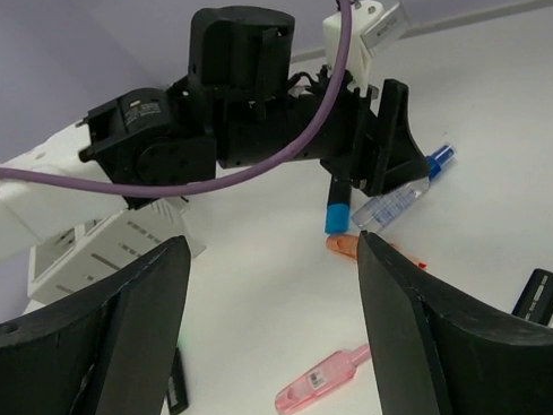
How far do I need to slide sideways to line up with the orange marker, in cm? Roughly is fine. 7 to the right
